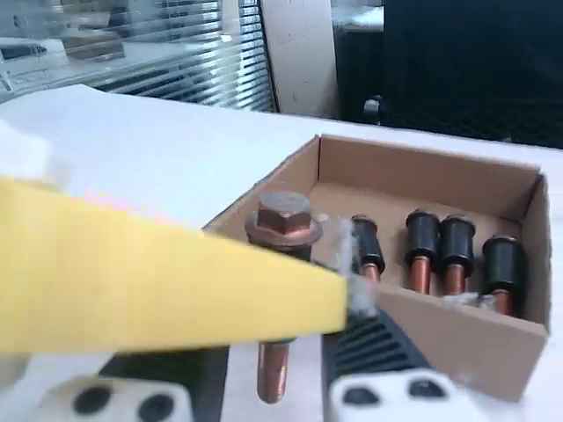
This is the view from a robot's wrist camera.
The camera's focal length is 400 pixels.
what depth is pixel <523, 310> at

In this image, the depth of pixel <523, 310> is roughly 0.185 meters.

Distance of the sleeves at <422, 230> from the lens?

The image puts the sleeves at <422, 230> at a depth of 0.230 meters.

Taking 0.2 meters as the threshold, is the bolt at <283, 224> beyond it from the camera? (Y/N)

N.

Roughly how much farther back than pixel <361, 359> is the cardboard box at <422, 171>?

Taking pixel <361, 359> as the reference, the cardboard box at <422, 171> is farther away by 0.191 meters.

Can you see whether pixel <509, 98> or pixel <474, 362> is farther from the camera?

Between pixel <474, 362> and pixel <509, 98>, the one that lies farther from the camera is pixel <509, 98>.

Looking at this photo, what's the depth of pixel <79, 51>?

Pixel <79, 51> has a depth from the camera of 0.833 meters.

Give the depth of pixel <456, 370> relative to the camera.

The range from the camera to pixel <456, 370> is 0.164 meters.

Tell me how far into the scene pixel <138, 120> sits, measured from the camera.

From the lens, pixel <138, 120> is about 0.527 meters away.

